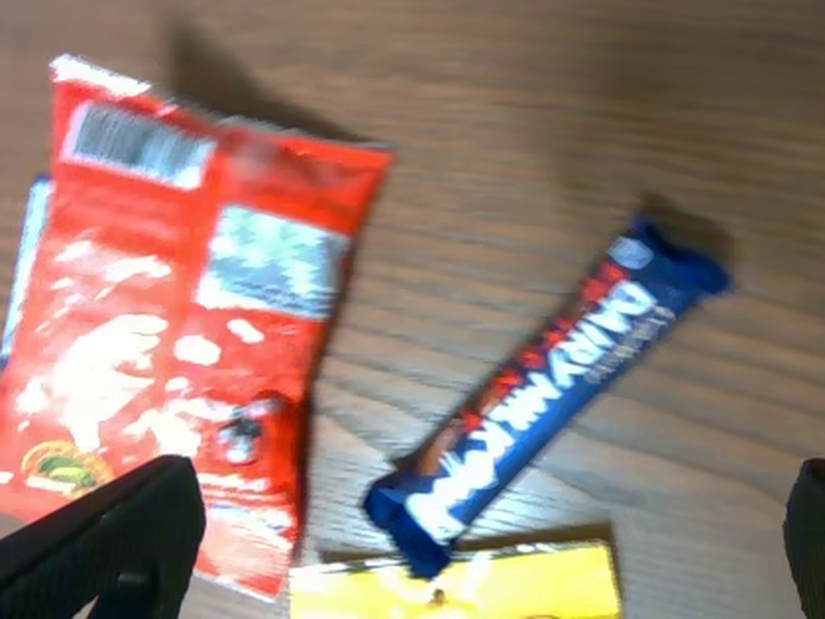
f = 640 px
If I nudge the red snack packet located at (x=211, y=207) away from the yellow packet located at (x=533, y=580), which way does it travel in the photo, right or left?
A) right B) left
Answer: B
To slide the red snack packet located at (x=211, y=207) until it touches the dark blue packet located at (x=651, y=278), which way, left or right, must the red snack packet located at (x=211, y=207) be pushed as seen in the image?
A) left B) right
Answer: B
